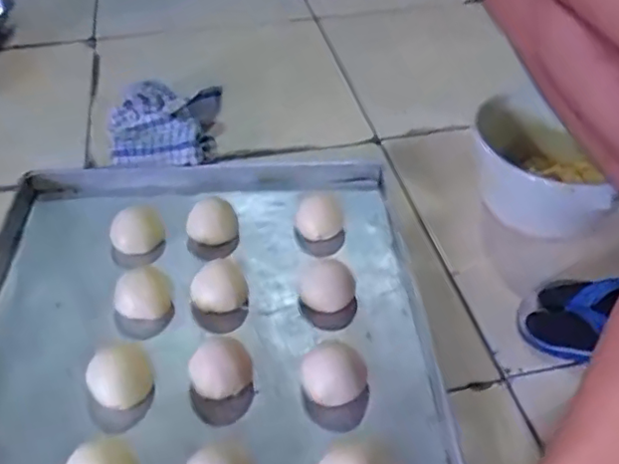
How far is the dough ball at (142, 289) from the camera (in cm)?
63.3
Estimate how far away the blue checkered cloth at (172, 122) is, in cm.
82.8
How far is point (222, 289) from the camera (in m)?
0.625
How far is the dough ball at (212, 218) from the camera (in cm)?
70.8
